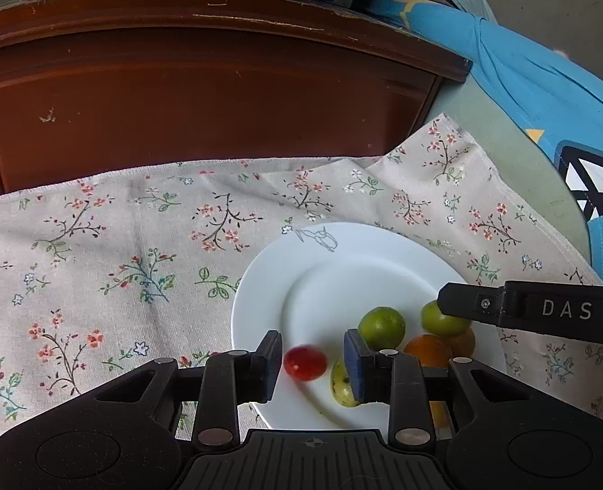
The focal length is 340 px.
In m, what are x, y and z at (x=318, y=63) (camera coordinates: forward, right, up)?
(0.264, 0.014, 0.158)

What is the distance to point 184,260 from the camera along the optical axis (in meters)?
0.229

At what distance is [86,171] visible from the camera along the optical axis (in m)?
0.249

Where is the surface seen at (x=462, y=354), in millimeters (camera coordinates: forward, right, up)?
(202, 109, -74)

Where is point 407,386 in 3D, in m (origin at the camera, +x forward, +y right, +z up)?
(0.079, 0.027, -0.037)

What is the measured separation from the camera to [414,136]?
0.331 m

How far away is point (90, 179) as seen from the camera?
0.825 ft

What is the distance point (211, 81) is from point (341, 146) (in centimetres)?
16.1

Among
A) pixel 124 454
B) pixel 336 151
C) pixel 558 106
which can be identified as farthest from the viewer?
pixel 336 151

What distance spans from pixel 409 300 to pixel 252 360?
0.580ft

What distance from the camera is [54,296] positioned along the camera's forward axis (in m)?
0.178

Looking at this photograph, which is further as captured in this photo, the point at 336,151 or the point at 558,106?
the point at 336,151

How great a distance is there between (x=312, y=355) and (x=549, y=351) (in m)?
0.240

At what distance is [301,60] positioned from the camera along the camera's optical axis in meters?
0.256

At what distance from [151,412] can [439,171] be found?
0.356 metres

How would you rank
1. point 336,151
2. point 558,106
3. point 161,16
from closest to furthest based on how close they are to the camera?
point 161,16 < point 558,106 < point 336,151

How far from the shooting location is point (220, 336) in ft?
0.648

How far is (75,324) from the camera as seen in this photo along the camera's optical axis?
0.171 metres

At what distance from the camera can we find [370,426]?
0.173 m

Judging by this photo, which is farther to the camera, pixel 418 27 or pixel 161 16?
pixel 418 27

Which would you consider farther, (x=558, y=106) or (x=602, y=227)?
(x=558, y=106)

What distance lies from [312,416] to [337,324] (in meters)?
0.070

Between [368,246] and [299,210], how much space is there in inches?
2.53
